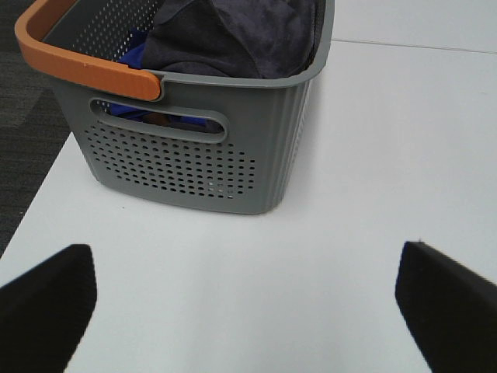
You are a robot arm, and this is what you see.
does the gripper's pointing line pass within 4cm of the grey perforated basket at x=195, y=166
no
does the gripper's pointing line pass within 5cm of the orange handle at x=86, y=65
no
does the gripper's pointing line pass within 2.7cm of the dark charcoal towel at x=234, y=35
no
